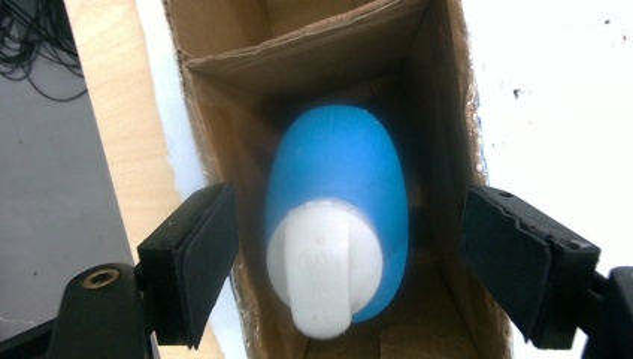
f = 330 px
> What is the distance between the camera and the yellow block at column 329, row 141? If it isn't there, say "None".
None
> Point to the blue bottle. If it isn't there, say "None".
column 336, row 186
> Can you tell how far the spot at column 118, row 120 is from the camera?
~33.0 centimetres
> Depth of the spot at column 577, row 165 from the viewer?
~24.9 centimetres
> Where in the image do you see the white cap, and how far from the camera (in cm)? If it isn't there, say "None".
column 324, row 272, 8.1 centimetres
